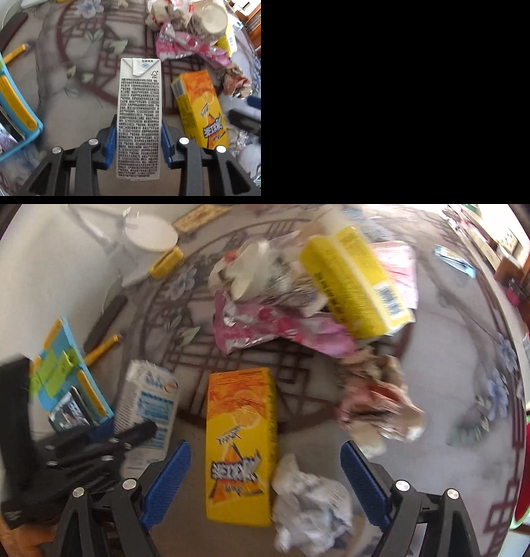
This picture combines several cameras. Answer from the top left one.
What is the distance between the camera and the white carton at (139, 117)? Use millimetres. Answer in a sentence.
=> The estimated depth of the white carton at (139, 117) from the camera is 101 mm.
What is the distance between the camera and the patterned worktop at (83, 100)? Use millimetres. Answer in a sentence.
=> The estimated depth of the patterned worktop at (83, 100) from the camera is 166 mm.
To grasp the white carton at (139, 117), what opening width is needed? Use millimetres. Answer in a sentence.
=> The estimated width of the white carton at (139, 117) is 37 mm.
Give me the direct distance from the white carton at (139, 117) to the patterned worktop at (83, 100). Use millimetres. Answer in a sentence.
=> The vector from the white carton at (139, 117) to the patterned worktop at (83, 100) has a length of 103 mm.
